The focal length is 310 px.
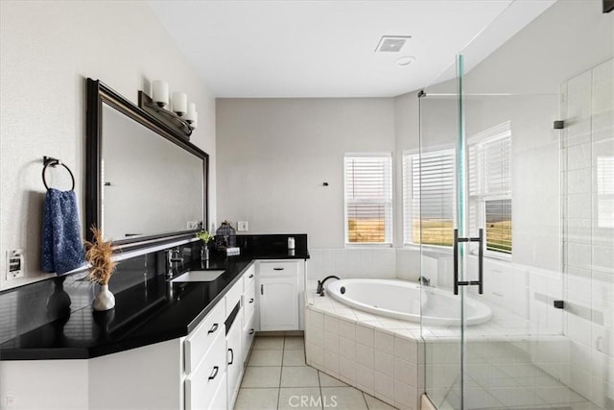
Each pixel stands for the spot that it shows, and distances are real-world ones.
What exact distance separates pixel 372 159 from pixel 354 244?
1053 millimetres

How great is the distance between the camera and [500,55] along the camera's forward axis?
1.66 m

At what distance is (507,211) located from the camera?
161cm

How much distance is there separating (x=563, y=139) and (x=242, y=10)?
2.03m

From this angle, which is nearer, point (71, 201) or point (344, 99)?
point (71, 201)

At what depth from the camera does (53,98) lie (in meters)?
1.22

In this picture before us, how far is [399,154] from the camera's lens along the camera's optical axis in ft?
12.0

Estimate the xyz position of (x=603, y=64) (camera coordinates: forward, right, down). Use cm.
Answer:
(123, 119, -56)

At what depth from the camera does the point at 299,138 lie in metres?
3.70

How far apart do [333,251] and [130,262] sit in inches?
92.2

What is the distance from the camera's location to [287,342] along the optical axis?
3094 mm

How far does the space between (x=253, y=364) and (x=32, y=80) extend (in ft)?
8.04

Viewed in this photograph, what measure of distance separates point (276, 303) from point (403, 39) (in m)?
2.66

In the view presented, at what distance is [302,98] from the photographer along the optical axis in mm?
3697

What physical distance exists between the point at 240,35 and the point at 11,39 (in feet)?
5.26

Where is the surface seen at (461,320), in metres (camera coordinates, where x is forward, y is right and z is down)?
(1.72, 0.87, 0.64)

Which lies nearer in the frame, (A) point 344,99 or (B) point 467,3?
(B) point 467,3

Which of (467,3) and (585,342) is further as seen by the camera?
(467,3)

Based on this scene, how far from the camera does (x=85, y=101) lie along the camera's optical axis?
1421 millimetres

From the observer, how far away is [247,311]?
2.62m

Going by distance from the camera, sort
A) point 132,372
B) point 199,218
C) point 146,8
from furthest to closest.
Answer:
point 199,218 > point 146,8 > point 132,372

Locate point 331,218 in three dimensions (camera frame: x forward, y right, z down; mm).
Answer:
(3693, 295, 162)

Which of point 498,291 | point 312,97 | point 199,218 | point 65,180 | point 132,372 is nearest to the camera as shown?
point 132,372
